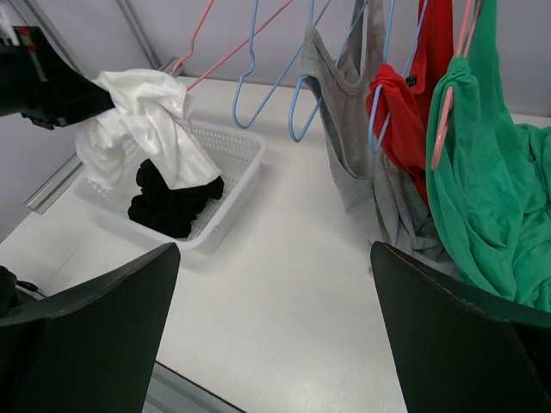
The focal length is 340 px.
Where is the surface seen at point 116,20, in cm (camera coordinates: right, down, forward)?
(-45.0, -53.7, 93.6)

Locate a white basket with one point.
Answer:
(232, 163)

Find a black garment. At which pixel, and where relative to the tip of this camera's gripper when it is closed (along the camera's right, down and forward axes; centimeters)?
[172,202], offset (-19.7, -3.3, 49.2)

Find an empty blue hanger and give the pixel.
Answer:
(250, 77)

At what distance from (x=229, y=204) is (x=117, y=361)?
1.522 ft

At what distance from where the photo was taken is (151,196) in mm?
645

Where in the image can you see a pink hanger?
[192, 43]

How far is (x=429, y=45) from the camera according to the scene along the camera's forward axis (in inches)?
18.64

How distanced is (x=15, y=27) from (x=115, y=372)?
0.375m

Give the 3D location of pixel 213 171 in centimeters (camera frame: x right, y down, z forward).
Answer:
(-9.1, -5.7, 49.2)

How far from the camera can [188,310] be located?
0.569 m

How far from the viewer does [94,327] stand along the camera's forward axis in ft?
0.271

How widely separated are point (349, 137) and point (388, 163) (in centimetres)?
9.1

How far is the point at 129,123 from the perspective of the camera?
0.432 metres

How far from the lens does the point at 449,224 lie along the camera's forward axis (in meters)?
0.357

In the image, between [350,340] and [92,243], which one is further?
[92,243]

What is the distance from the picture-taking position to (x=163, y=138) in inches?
17.68

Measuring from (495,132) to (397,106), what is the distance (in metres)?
0.323

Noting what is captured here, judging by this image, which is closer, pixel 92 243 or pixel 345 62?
pixel 345 62

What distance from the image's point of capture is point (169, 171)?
0.472 meters

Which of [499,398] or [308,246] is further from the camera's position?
[308,246]
